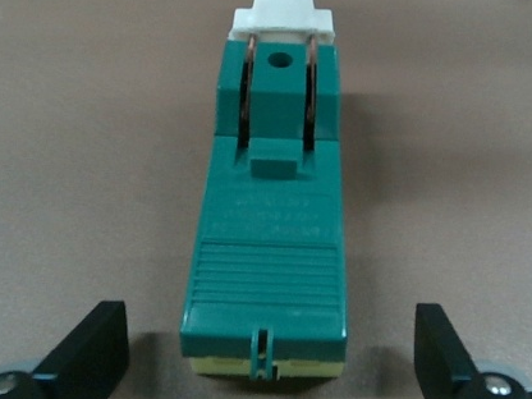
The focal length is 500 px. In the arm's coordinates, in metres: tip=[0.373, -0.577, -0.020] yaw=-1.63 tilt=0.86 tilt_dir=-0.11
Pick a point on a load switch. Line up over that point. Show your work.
Load switch: pixel (269, 216)
Spot straight below the gripper: (272, 332)
Offset right in the image ≈ -0.001 m
Offset up in the image ≈ 0.019 m
Image right, in the arm's axes = (cos(yaw), sin(yaw)) = (cos(-1.63), sin(-1.63)) = (-0.059, -0.998)
Image up, in the arm's axes = (-sin(yaw), cos(yaw)) = (0.998, -0.059)
Move = offset right * image right + offset up * image up = -0.001 * (-0.059, -0.998) + 0.019 * (0.998, -0.059) = (0.019, 0.000) m
Target = tip + move = (0.373, -0.577) + (0.019, 0.000) = (0.392, -0.577) m
Length of the move = sqrt(0.019^2 + 0.000^2) = 0.019 m
Lined up before the move (within 0.02 m)? 0.019 < 0.02, so yes
